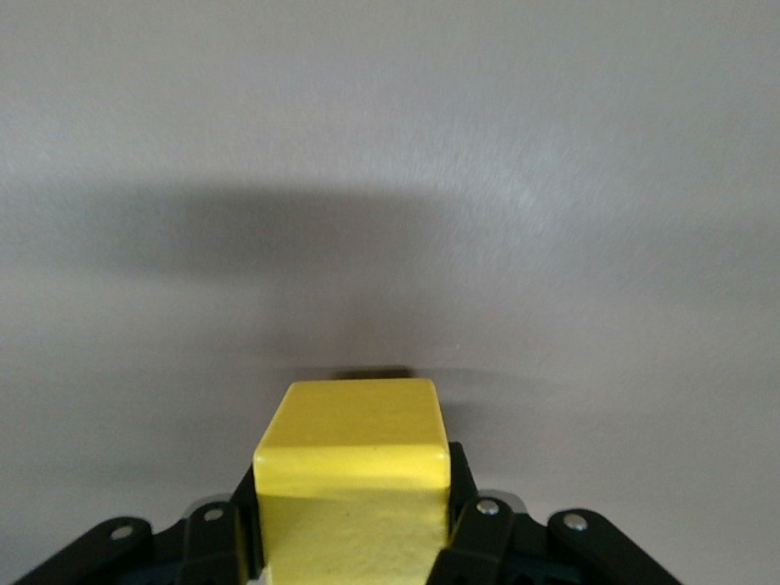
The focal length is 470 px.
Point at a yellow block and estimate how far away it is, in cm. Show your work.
Pixel: (354, 453)
Edges: (256, 482), (449, 482)
Size in pixels = 449 - 256 = 193 px
Real size ≈ 4.9 cm
Distance from the camera = focal length × real size / size in pixels = 470 × 4.9 / 193 = 11.9 cm
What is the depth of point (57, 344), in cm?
17.0
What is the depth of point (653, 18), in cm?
15.7
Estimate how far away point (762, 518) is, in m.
0.19
